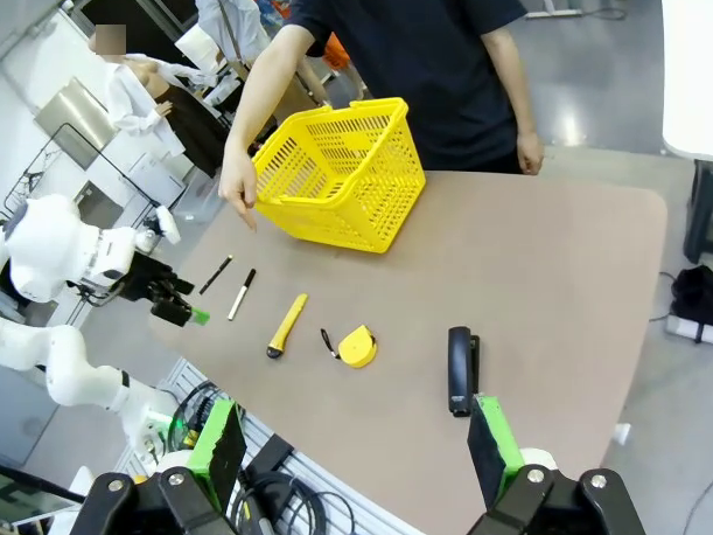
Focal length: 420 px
Give the depth of pixel <252, 529> relative to the camera. Use centimeters. No need to be exact. Return JSON.
Answer: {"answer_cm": 68}
I wonder if pixel <699, 255> is further away from the camera than pixel <563, 360>. Return JSON.
Answer: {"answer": true}
Pixel <600, 32> to pixel <592, 173>, how far in centimeters? No need to be exact. Return JSON.
Answer: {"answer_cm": 147}
What's farther from the viewpoint: pixel <190, 141> or pixel <305, 178>? Return JSON.
Answer: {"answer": "pixel <190, 141>"}
How far off is pixel <592, 173> from whoever took this picture in centimeters? No need to be exact. Return JSON.
Answer: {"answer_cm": 176}
For this image, is pixel <600, 32> less than 120 centimeters away from the camera? Return JSON.
Answer: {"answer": false}
